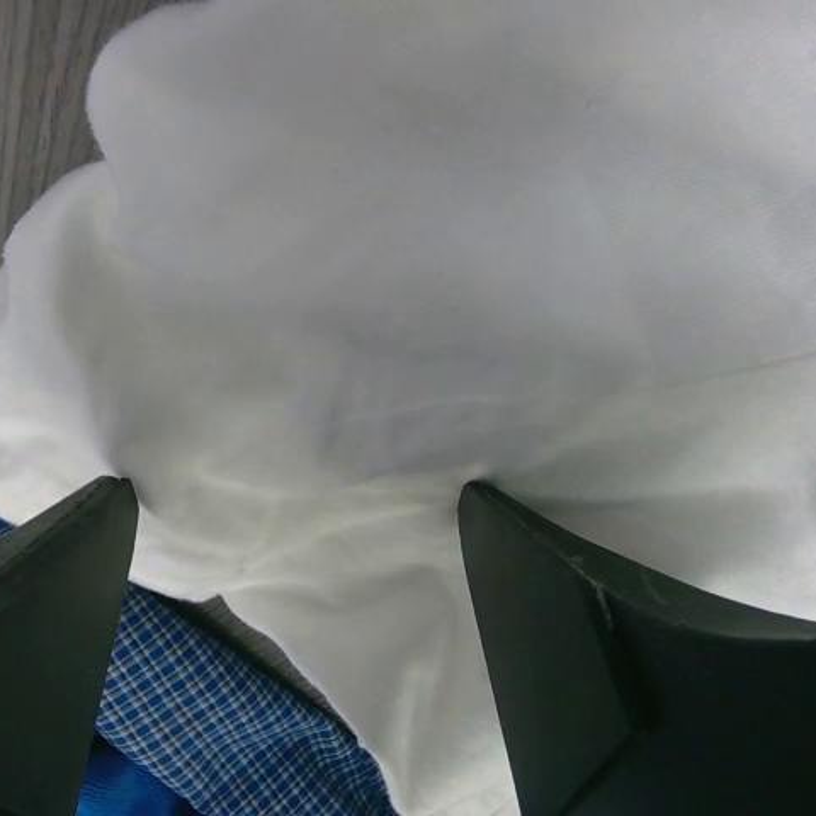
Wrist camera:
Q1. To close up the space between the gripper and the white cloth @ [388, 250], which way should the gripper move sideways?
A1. right

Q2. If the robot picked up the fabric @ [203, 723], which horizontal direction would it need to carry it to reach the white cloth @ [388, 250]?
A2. right

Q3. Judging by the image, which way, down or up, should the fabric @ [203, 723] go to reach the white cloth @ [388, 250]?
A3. up

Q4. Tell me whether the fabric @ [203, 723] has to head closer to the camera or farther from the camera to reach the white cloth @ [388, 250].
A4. closer

